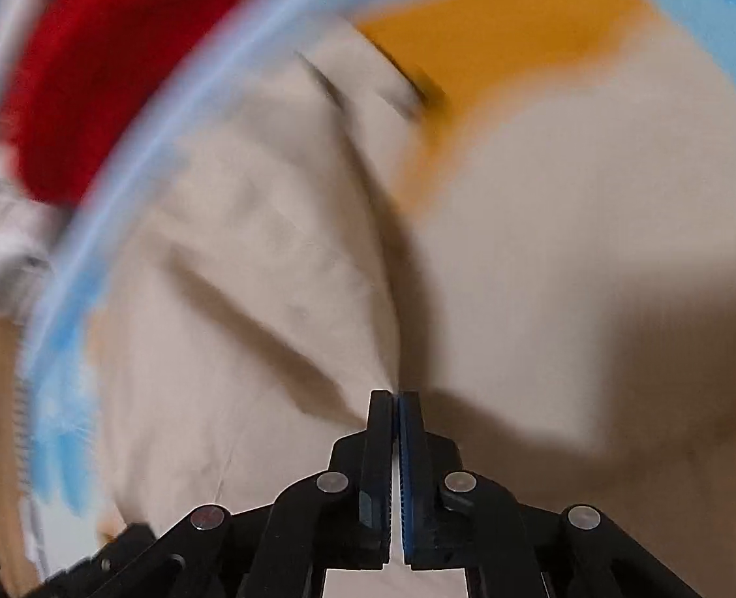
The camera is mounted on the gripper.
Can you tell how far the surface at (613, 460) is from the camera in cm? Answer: 11.4 centimetres
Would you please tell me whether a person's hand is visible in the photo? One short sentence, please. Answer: No, there is no person's hand visible in the photo.
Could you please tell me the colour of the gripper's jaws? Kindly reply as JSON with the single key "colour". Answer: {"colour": "black"}
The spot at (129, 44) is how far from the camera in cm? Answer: 39.1 centimetres
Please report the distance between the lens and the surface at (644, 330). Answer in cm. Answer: 11.7 centimetres
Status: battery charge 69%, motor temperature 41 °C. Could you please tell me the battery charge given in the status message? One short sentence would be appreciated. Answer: The battery charge is 69%.
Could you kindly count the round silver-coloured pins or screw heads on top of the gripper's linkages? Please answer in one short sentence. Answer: There are four round silver-coloured pins on the gripper.
